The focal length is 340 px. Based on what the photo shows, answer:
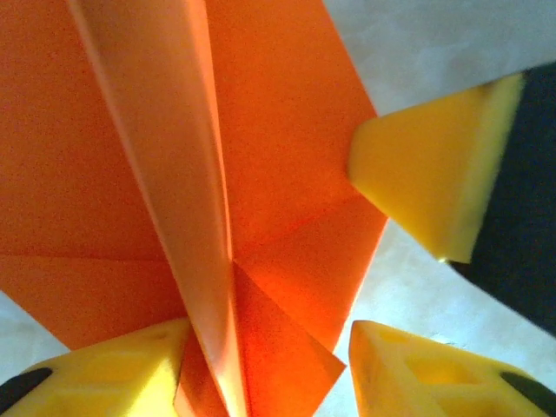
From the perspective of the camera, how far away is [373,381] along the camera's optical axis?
0.231 ft

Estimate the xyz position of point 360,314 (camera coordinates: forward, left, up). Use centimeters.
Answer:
(12.4, -3.2, -3.7)

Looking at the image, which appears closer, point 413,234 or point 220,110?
point 413,234

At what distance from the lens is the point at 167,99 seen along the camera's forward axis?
0.062 meters

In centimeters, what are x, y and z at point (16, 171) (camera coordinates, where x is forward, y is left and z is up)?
(8.2, 6.2, 1.0)

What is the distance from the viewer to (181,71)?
67mm

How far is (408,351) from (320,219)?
0.135 feet

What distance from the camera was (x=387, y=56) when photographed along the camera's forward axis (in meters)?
0.106

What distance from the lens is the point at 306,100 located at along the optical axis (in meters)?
0.094

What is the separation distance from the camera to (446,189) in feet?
0.204

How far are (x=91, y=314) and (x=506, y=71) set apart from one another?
0.506 ft

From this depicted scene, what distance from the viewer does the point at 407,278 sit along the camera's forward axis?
12.7 cm

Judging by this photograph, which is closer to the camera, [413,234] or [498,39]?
[413,234]

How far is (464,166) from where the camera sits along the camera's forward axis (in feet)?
0.193

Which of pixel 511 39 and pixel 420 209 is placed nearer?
pixel 420 209

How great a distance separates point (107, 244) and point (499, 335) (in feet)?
0.538

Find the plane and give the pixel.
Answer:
(287, 130)

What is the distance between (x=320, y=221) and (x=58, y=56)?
7.8 cm
